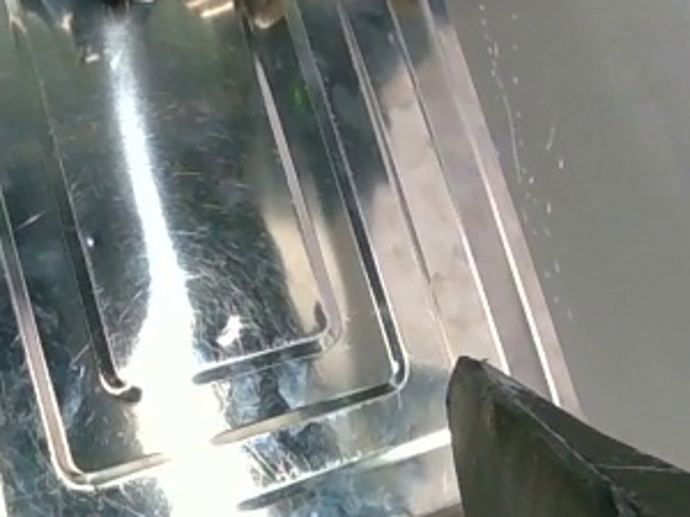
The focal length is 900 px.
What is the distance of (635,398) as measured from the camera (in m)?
0.39

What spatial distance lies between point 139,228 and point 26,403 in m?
0.07

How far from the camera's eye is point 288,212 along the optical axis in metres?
0.33

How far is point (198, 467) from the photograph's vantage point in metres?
0.28

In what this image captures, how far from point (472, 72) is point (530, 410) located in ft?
0.93

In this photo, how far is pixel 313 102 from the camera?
1.124ft

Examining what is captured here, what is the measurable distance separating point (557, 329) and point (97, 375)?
0.625ft

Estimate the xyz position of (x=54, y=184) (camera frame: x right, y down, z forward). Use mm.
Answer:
(-95, -24, 284)

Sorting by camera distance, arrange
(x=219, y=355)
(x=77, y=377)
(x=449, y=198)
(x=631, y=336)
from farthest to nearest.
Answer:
(x=631, y=336), (x=449, y=198), (x=219, y=355), (x=77, y=377)

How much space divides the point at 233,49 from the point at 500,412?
0.771 feet

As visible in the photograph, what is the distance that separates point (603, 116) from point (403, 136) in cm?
11.0

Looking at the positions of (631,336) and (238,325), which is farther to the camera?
(631,336)

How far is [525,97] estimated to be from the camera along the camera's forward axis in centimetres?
39.9

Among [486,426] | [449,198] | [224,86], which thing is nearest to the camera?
[486,426]

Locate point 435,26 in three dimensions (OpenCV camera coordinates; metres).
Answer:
(0.036, -0.095, 0.378)

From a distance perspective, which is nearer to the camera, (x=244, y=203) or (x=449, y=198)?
(x=244, y=203)

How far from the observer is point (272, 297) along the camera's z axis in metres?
0.31

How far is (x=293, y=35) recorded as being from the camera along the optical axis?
345mm

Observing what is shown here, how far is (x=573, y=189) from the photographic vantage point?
0.40 metres

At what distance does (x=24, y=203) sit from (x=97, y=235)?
2.6 cm

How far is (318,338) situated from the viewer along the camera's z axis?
31.9cm

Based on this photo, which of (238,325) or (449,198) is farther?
(449,198)

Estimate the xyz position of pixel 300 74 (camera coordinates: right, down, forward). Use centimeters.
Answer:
(-1.8, -7.0, 34.3)
